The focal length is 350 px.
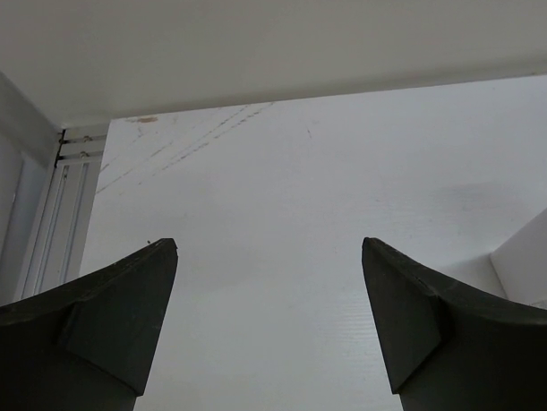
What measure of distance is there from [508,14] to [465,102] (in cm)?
11.0

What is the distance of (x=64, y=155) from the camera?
1.713ft

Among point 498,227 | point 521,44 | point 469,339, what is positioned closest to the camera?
point 469,339

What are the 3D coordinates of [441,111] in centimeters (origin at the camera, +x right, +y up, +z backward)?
(23.3, 13.0, -47.7)

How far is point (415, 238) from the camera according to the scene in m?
0.397

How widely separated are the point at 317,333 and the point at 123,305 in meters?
0.292

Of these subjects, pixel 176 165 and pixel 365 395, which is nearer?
pixel 365 395

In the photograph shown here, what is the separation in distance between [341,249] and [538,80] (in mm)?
389

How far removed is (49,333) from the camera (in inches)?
2.74

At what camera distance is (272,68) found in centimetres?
47.1

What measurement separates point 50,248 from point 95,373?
0.441m

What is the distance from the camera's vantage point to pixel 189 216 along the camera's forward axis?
0.437 m

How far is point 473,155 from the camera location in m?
0.442

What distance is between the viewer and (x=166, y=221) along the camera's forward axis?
436 millimetres

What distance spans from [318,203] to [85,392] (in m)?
0.364

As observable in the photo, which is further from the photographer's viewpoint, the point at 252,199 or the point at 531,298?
the point at 252,199

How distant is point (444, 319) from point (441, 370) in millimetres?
12

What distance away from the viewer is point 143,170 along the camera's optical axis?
0.475 meters

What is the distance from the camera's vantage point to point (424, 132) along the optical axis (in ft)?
1.520

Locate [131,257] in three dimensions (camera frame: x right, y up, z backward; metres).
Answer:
(-0.048, -0.017, -0.118)

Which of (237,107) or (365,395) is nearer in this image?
(365,395)

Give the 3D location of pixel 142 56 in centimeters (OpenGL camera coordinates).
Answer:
(-16.3, 18.6, -43.8)

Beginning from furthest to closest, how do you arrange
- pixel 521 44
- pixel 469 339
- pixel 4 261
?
pixel 4 261
pixel 521 44
pixel 469 339
